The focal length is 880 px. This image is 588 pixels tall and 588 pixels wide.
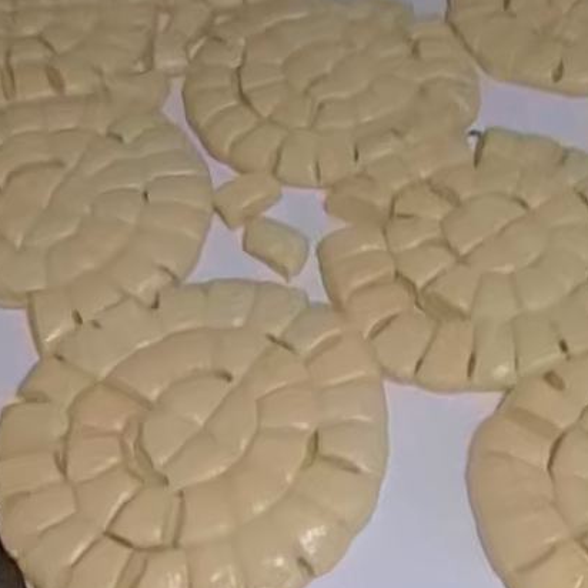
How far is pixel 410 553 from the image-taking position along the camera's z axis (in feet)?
2.50

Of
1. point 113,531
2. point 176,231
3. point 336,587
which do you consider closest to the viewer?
point 113,531

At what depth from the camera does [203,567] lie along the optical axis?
0.67 meters

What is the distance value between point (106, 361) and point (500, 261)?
36.3cm

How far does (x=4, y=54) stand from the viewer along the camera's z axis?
1.04 meters

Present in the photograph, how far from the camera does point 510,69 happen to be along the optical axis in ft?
3.19

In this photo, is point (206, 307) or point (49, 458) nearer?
point (49, 458)

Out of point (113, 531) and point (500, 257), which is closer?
point (113, 531)

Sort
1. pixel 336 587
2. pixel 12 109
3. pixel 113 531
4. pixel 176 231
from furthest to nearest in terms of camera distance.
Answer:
pixel 12 109, pixel 176 231, pixel 336 587, pixel 113 531

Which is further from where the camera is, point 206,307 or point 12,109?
point 12,109

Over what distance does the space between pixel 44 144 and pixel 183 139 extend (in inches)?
5.36

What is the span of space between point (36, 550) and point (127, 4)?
0.66 m

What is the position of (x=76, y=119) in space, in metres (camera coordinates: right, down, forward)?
(-0.220, -0.178, 0.959)

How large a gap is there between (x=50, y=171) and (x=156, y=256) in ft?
0.50

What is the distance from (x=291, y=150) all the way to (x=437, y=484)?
0.38 m

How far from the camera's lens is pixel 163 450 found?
72.1 centimetres

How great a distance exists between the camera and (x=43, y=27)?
3.520ft

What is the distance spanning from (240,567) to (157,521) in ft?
0.25

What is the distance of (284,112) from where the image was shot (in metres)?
0.95

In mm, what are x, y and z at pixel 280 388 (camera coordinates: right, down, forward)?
(-11, 81, 751)

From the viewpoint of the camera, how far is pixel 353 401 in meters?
0.74

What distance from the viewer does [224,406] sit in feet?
2.45

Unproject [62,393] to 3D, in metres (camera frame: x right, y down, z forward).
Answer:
(-0.192, 0.085, 0.768)
